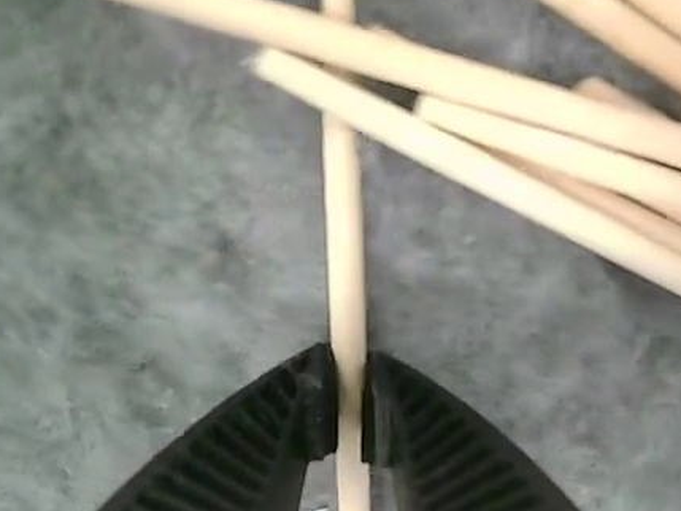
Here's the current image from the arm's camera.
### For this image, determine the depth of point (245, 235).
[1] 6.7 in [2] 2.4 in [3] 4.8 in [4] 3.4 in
[3] 4.8 in

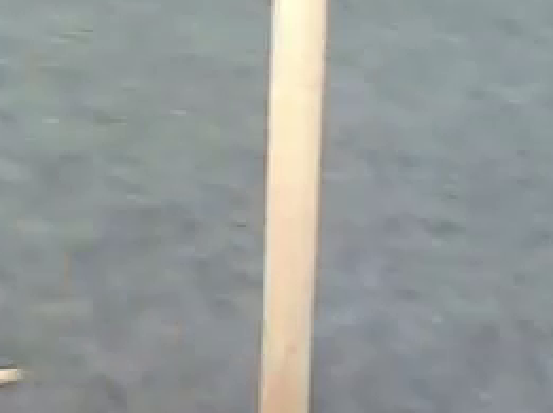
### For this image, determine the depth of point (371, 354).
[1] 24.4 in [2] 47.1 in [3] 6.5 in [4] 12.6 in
[4] 12.6 in

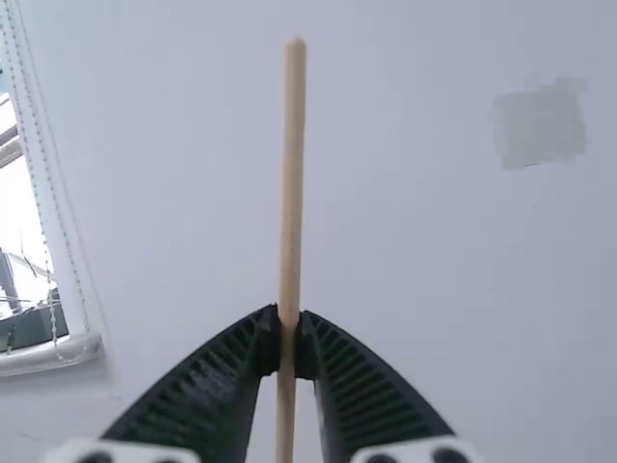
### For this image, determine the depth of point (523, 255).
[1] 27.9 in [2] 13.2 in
[2] 13.2 in

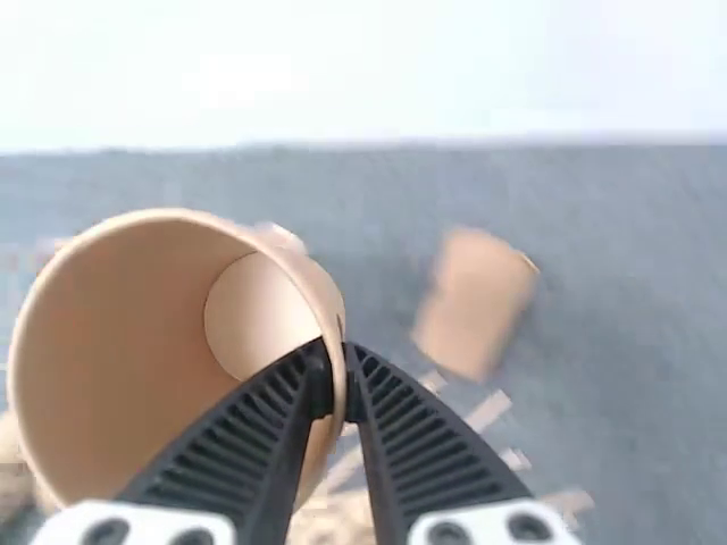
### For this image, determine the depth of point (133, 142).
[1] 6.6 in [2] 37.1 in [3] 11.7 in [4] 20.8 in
[4] 20.8 in

